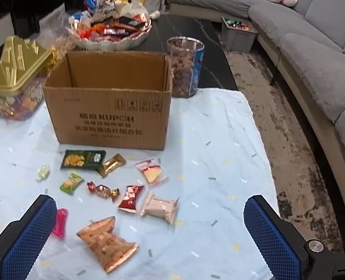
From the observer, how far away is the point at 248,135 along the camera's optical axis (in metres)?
0.536

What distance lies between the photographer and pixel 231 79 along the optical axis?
2.348ft

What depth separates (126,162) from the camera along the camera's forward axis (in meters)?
0.452

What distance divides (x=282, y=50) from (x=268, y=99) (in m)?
0.323

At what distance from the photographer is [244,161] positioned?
1.579 ft

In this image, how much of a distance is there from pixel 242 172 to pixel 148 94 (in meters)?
0.251

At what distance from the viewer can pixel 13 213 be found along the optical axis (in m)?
0.337

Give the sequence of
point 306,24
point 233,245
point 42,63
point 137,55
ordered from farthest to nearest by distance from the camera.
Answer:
1. point 306,24
2. point 42,63
3. point 137,55
4. point 233,245

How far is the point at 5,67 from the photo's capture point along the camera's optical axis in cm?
41.3

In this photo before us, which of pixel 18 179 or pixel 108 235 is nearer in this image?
pixel 108 235

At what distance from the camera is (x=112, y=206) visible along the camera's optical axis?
384 mm

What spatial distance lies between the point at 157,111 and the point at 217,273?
0.293 m

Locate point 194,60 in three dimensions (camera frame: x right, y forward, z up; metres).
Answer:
(0.056, 0.541, 0.193)

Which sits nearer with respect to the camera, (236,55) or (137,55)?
(137,55)

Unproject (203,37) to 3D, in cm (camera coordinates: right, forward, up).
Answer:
(14.4, 93.9, 44.9)

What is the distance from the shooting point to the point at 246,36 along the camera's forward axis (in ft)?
5.486

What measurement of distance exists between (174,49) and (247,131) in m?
0.268
